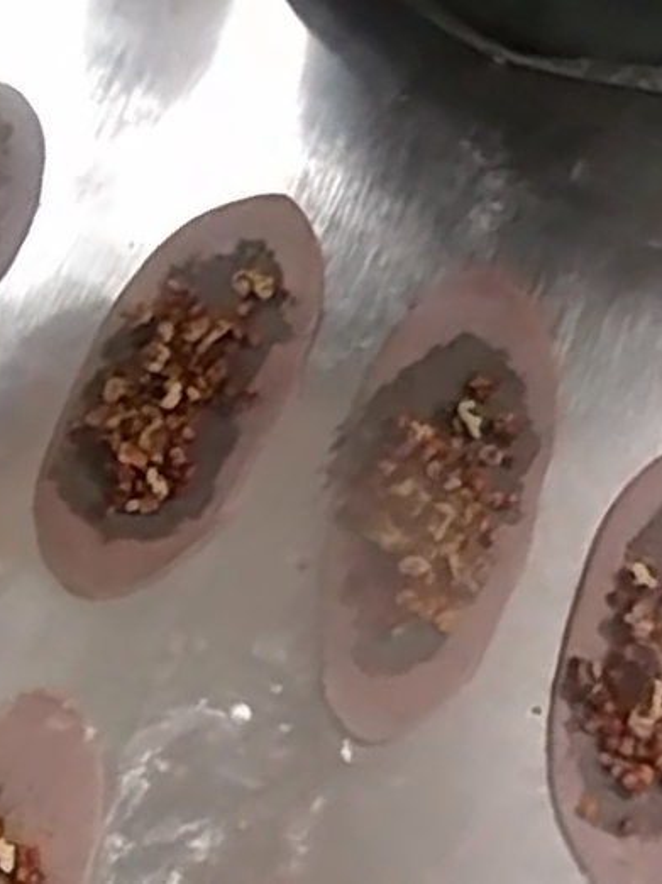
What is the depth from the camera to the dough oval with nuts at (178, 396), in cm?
51.1
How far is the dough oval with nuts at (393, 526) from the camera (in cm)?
49.8
